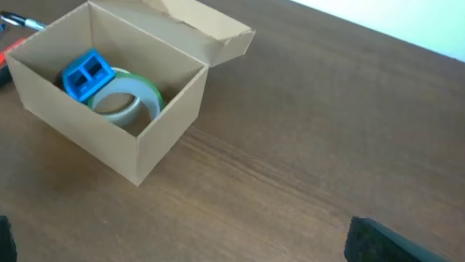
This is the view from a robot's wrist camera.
I need to line up with the white tape roll at (128, 84). How far sideways in inches? Return JSON. Positive means right. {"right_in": -2.7}
Is the white tape roll at (128, 84) still farther away than 8.4 inches along the line the tool tip is pointing? Return JSON. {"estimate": true}
Check whether the blue block lies right of the TCP. Return JSON. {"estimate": false}
How much reach is still needed along the approach axis to get level with the blue block in inches? Return JSON. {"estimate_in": 12.1}
